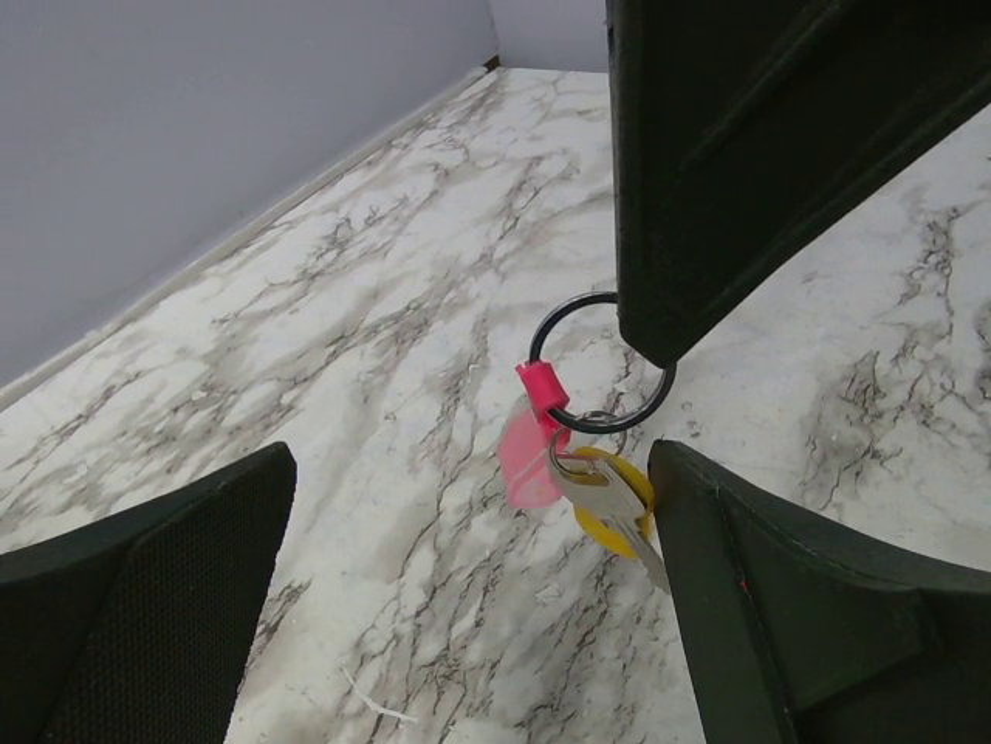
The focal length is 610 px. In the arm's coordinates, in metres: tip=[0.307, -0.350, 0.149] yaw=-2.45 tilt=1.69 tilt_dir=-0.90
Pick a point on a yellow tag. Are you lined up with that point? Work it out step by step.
Yellow tag: pixel (604, 535)
Going straight down, the gripper lands at: (557, 668)
Offset right in the picture ~ 0.028 m
Offset up in the picture ~ -0.008 m (as if seen from straight overhead; perspective puts the point's pixel above the landing spot)
Picture right, in the arm's axes = (cos(yaw), sin(yaw)) = (cos(-2.45), sin(-2.45)) = (-0.770, -0.638)
Picture up, in the arm's axes = (-sin(yaw), cos(yaw)) = (0.638, -0.770)
Move = offset right * picture right + offset up * picture up = 0.028 * (-0.770, -0.638) + (-0.008) * (0.638, -0.770) = (-0.027, -0.012) m
Goal = tip + move = (0.307, -0.350) + (-0.027, -0.012) = (0.280, -0.362) m
Length of the move = sqrt((-0.027)**2 + (-0.012)**2) = 0.030 m
Lined up (within 0.02 m)? 0.030 >= 0.02, so no
